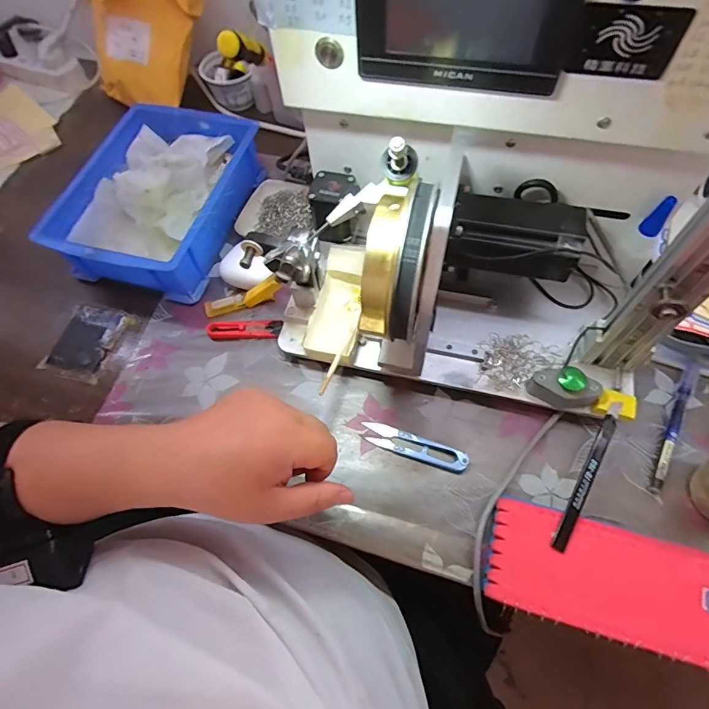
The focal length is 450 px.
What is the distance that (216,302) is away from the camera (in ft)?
1.69

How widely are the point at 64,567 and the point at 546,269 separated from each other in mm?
430

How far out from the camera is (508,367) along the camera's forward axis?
43.8 cm

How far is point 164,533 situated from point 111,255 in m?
0.31

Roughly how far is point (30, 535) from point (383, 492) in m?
0.27

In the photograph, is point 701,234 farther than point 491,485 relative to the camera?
No

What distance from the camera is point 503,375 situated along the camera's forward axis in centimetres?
43.4

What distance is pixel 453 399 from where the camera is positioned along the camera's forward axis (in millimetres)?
452

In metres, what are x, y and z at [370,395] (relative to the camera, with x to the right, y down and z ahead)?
(0.016, 0.042, 0.460)

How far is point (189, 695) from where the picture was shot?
230mm

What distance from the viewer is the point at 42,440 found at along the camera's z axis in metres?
0.31

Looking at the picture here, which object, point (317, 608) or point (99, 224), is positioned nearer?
point (317, 608)

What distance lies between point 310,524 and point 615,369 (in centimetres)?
32.2

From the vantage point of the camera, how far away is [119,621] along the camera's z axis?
9.80 inches

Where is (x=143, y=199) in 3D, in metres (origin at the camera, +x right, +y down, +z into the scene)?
(-0.248, -0.183, 0.528)

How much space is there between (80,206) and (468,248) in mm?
446

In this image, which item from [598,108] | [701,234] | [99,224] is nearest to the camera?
[701,234]

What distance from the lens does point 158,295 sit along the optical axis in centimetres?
53.8

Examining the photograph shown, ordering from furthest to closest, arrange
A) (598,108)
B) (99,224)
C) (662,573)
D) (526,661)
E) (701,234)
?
1. (526,661)
2. (99,224)
3. (662,573)
4. (598,108)
5. (701,234)

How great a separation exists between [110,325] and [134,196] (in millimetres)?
157

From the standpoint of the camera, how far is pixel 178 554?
312 millimetres

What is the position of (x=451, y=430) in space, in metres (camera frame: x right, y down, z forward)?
(0.094, 0.074, 0.433)

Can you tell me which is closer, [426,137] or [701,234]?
[701,234]
